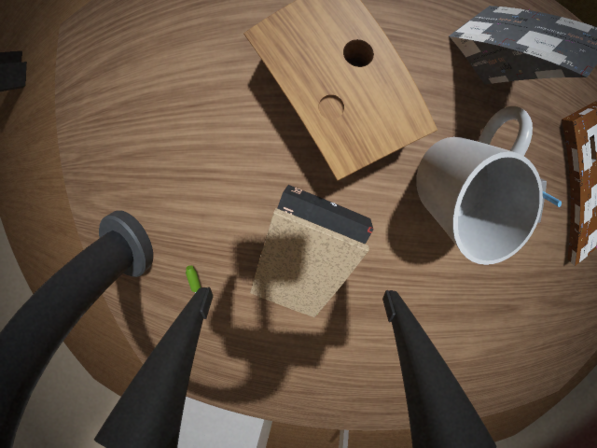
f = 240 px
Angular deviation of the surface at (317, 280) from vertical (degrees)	75°
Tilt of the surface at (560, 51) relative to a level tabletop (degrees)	66°
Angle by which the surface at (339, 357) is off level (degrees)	0°
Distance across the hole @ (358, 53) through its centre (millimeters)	18 mm
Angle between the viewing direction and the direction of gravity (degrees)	26°
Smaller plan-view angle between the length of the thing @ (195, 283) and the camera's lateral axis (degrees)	88°
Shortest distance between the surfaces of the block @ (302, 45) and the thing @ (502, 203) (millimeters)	22 mm
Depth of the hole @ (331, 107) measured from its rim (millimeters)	3 mm
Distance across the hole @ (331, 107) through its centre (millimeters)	15 mm
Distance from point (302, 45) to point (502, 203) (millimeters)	185 mm
